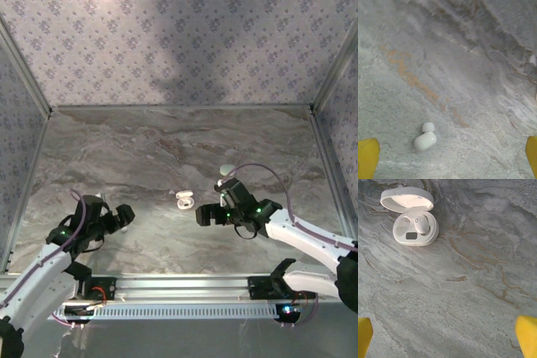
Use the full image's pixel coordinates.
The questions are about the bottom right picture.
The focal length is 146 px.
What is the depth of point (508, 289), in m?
0.149
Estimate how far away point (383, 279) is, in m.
0.205
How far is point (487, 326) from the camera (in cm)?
15.4
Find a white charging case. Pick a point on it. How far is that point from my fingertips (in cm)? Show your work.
Where the fingertips would meet: at (444, 323), depth ≈ 9.3 cm
White charging case: at (414, 239), depth ≈ 17.0 cm
Forward = object depth − fingertip depth = 17.0 − 9.3 = 7.7 cm
Right of the fingertips ≈ -3.4 cm
Down from the fingertips ≈ -7.0 cm
Distance = √(forward² + right² + down²) = √(7.7² + (-3.4)² + (-7.0)²) = 10.9 cm
